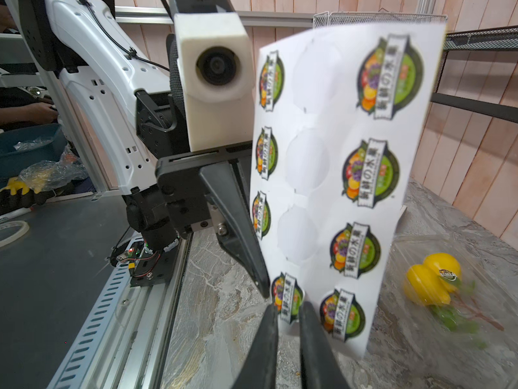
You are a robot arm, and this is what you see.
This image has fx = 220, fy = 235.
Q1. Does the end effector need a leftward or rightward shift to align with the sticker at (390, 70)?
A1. right

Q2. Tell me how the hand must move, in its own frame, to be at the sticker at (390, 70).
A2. right 0.027 m, up 0.089 m and forward 0.006 m

